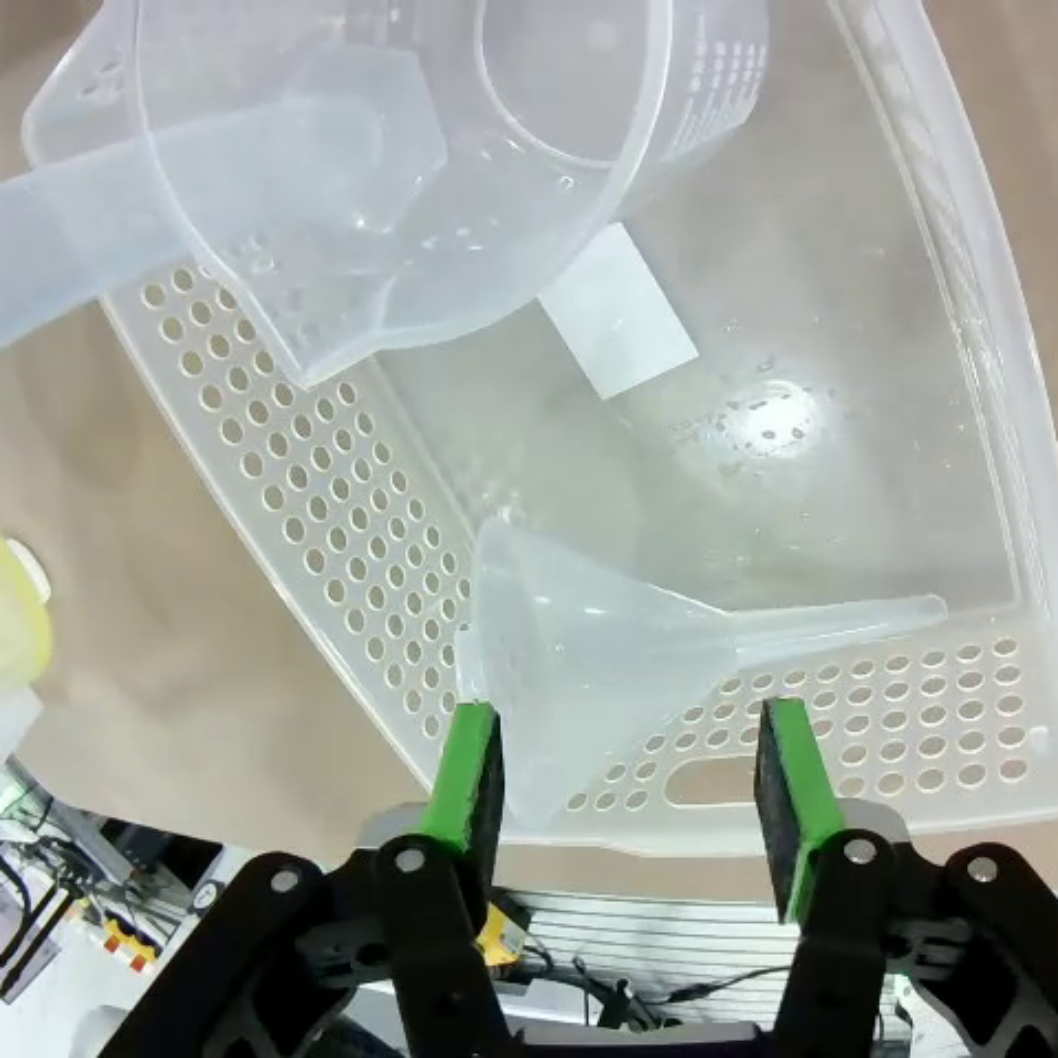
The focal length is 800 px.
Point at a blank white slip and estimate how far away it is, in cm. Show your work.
Position in the image: (616, 336)
Opposite edges: (577, 257), (650, 378)
Size in pixels = √((650 − 577)² + (378 − 257)²) = 141 px
Actual size ≈ 4.2 cm
Distance = focal length × actual size / size in pixels = 800 × 4.2 / 141 = 23.8 cm
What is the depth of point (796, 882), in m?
0.105
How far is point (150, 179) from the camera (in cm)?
14.5
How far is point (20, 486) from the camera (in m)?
0.403
